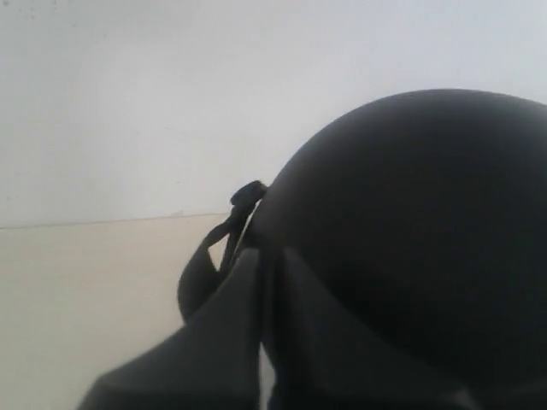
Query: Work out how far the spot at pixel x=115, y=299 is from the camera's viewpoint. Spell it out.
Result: Twenty inches.
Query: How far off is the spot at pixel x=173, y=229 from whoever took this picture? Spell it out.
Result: Twenty-five inches.
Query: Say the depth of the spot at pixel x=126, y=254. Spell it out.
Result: Twenty-three inches.
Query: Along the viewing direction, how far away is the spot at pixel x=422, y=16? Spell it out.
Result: Twenty-three inches.
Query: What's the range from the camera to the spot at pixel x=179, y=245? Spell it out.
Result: Twenty-four inches.
